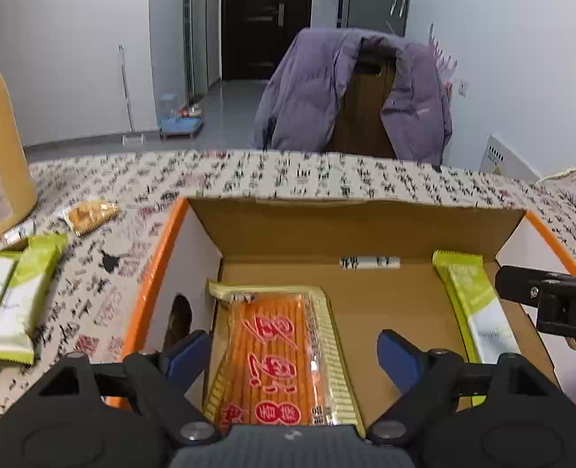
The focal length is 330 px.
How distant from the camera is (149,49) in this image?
204.2cm

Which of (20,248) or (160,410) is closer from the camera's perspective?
(160,410)

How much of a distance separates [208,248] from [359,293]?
0.431 ft

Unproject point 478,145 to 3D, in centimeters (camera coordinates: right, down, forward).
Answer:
(92.4, -44.7, 137.2)

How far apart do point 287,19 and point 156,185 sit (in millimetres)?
4344

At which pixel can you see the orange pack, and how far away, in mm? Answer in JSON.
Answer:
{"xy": [279, 356], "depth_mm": 195}

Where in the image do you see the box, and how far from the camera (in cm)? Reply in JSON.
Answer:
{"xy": [385, 225], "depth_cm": 27.8}

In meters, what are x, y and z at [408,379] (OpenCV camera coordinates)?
(0.044, 0.053, 0.107)

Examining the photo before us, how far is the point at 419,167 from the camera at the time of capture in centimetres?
48.3

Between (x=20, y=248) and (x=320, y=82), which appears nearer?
(x=20, y=248)

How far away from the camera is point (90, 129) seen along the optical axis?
236.7 cm

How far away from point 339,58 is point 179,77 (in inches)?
96.64

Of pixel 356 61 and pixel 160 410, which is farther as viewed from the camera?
pixel 356 61

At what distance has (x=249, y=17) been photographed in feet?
12.103

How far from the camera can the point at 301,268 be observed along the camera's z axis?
291 mm

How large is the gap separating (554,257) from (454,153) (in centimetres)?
162.0

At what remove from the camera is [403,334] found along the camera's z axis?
0.779 feet

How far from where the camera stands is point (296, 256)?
295 mm

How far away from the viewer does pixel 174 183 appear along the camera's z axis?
1.361 feet
